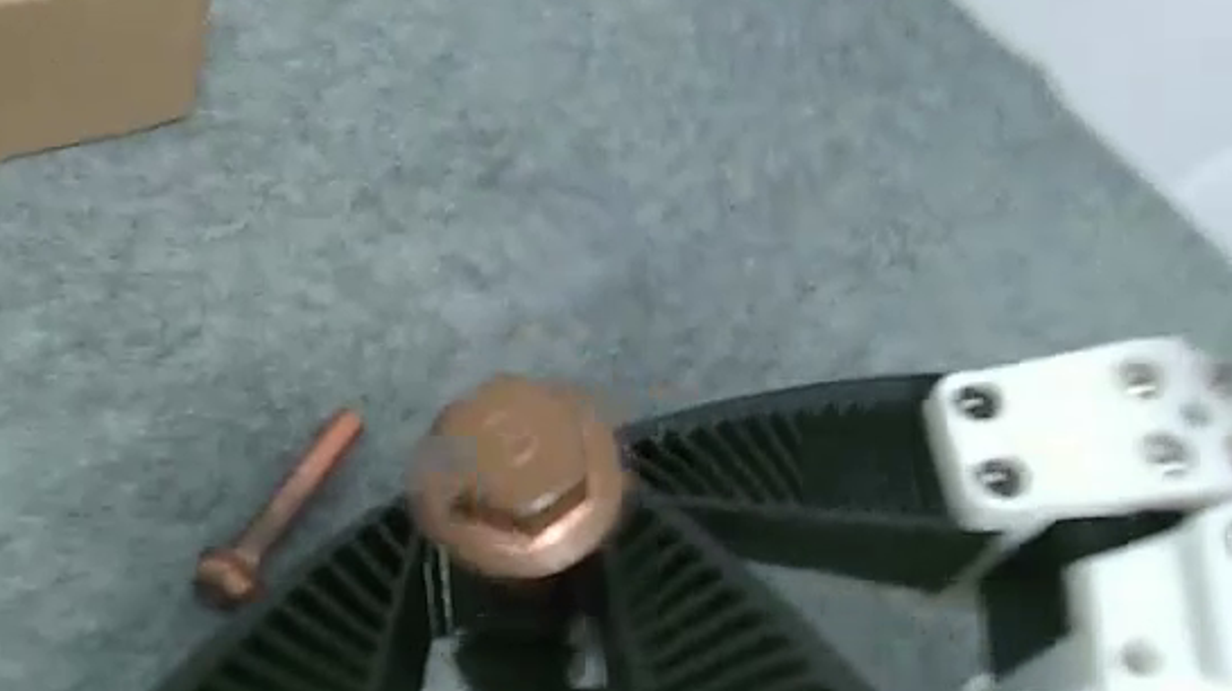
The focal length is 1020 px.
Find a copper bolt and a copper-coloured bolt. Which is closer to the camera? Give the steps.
Copper bolt: pixel (229, 565), depth ~ 27.6 cm
Copper-coloured bolt: pixel (516, 468), depth ~ 11.3 cm
Comparison: 11.3 < 27.6
Closer to the camera: copper-coloured bolt
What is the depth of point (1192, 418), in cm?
12.5
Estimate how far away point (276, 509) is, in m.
0.296
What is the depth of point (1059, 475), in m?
0.123
